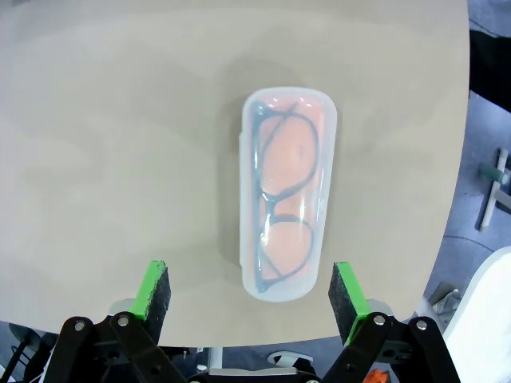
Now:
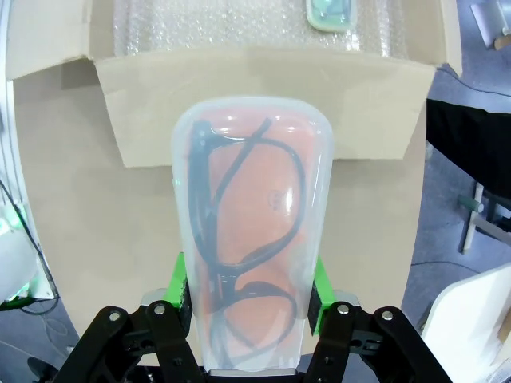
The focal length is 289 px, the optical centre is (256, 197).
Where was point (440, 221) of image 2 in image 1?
[458, 189]
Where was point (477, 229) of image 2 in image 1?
[497, 204]
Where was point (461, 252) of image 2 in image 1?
[479, 229]
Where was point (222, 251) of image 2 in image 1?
moved
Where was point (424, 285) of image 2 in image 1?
[435, 262]
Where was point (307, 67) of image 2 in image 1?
out of view
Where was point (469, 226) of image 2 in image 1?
[490, 199]
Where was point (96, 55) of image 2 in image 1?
out of view
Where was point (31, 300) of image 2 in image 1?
out of view
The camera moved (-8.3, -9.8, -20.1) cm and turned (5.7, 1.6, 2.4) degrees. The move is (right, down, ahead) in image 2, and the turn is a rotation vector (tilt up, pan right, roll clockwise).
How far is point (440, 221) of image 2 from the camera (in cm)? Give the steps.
In image 1: (458, 189)
Lens distortion: too large to triangulate
Depth ≈ 141.5 cm
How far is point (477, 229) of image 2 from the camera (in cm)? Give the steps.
In image 1: (497, 204)
Lens distortion: too large to triangulate
Depth ≈ 146.8 cm
